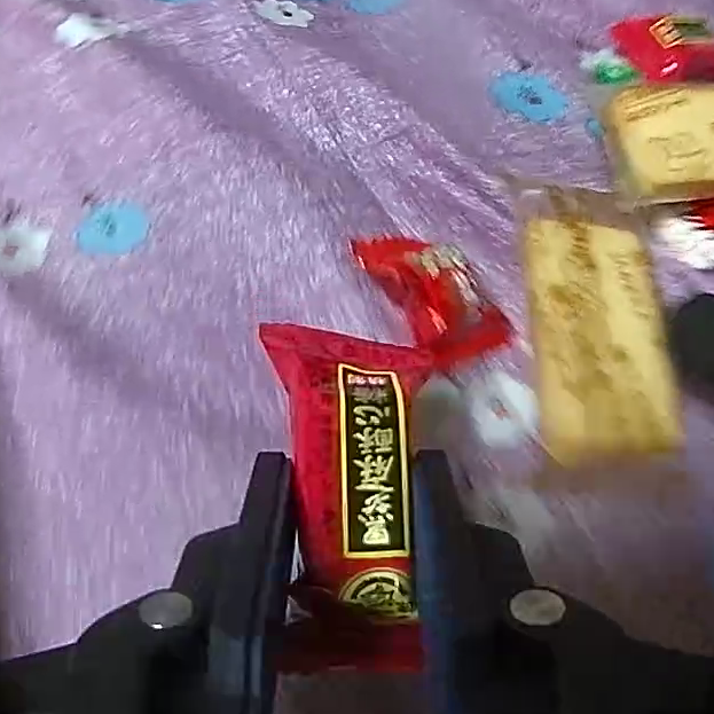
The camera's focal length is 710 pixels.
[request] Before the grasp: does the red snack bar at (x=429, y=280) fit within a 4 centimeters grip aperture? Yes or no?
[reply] yes
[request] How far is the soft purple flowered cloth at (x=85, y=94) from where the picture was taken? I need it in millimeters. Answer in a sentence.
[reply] Along the camera's viewing axis, the soft purple flowered cloth at (x=85, y=94) is 211 millimeters out.
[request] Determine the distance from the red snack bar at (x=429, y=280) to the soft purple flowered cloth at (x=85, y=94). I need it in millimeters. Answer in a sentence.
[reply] distance from the red snack bar at (x=429, y=280) to the soft purple flowered cloth at (x=85, y=94) is roughly 129 millimeters
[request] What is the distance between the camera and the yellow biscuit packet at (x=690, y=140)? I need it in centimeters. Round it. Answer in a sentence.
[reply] The range from the camera to the yellow biscuit packet at (x=690, y=140) is 18 centimeters.
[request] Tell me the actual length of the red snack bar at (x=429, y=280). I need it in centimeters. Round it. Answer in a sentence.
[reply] End to end, the red snack bar at (x=429, y=280) spans about 4 centimeters.
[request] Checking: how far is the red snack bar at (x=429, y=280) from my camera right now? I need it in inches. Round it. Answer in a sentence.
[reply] From the lens, the red snack bar at (x=429, y=280) is about 7 inches away.
